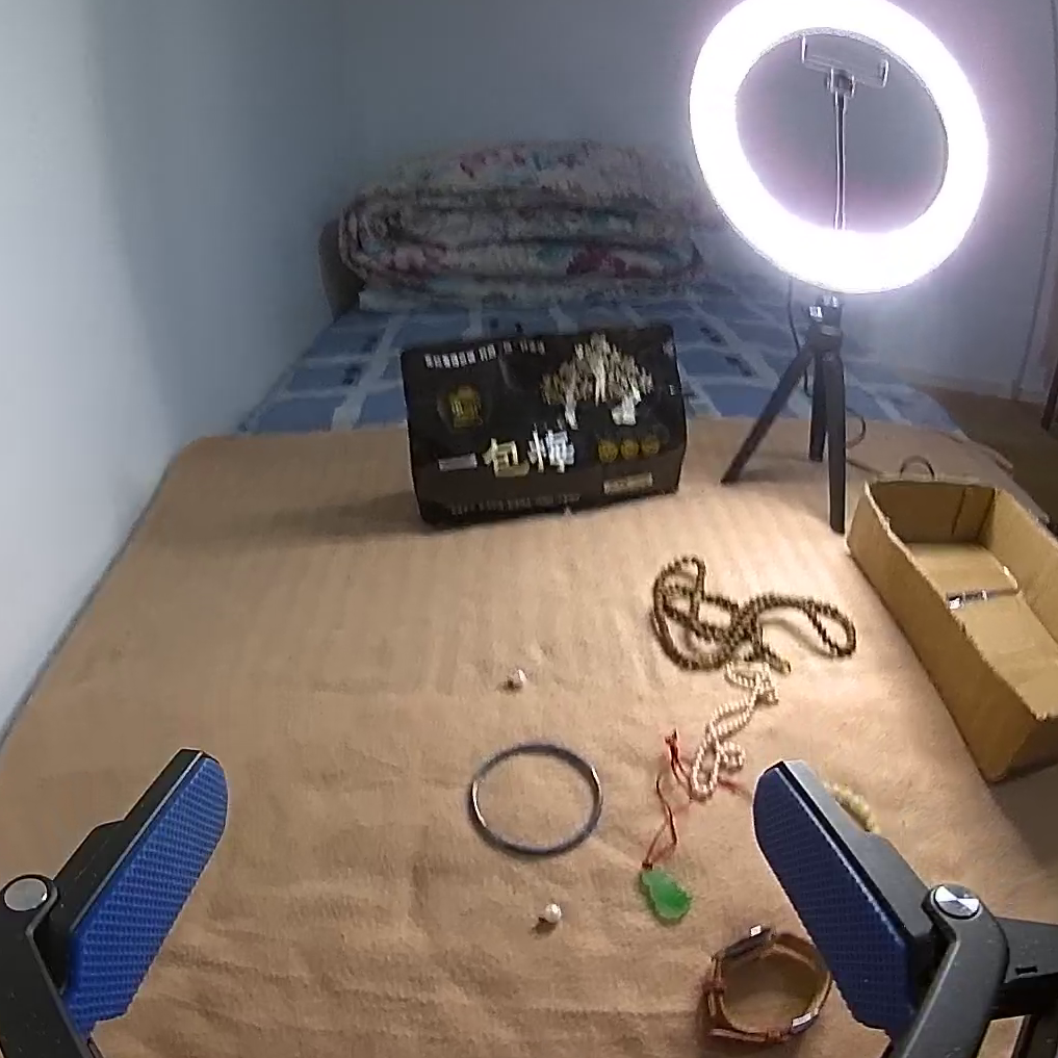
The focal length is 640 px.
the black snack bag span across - 15 cm
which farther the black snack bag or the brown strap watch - the black snack bag
